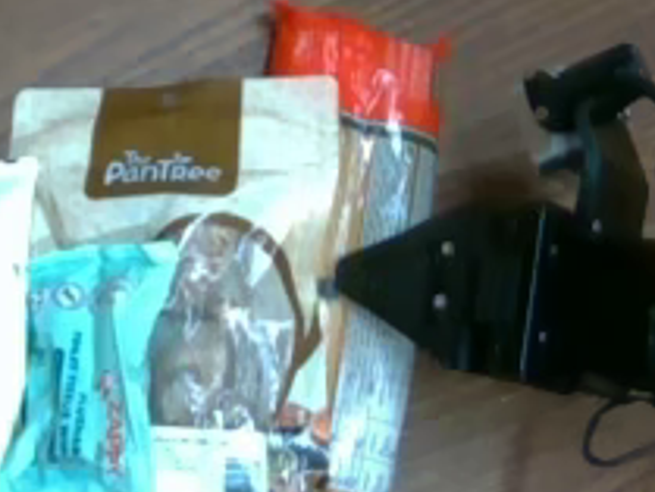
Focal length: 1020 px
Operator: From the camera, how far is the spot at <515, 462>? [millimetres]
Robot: 506 mm or so.
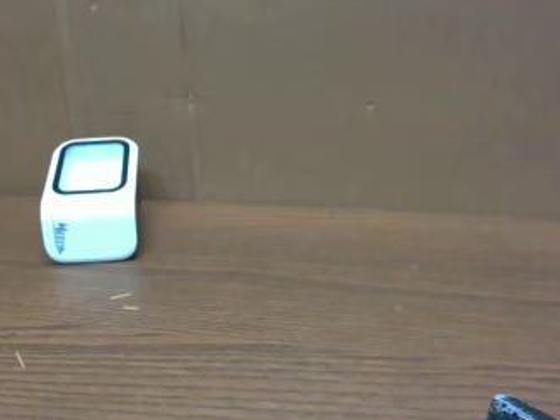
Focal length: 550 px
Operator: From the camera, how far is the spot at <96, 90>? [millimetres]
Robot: 623 mm or so.
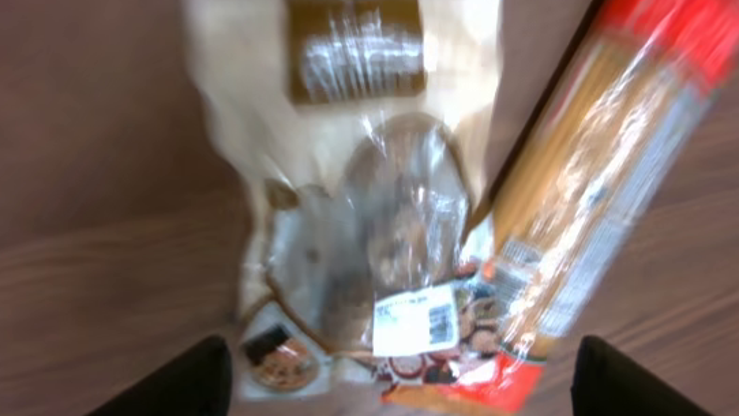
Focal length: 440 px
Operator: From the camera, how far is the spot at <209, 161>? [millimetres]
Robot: 261 mm or so.
